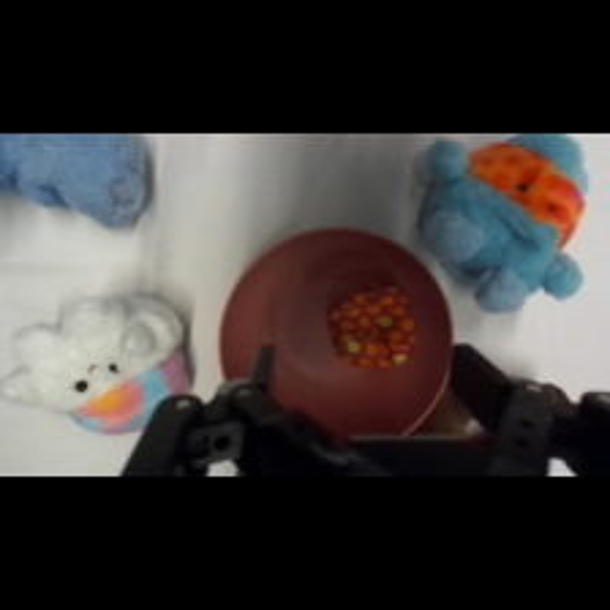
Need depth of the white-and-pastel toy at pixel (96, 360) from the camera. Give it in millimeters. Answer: approx. 250 mm
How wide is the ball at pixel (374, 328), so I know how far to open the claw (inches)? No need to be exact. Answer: approx. 3 in
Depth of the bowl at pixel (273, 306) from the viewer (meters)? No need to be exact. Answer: approx. 0.29 m
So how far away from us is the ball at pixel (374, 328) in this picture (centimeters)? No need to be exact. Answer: approx. 29 cm
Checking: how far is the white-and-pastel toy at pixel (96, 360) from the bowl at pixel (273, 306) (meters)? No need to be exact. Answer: approx. 0.14 m
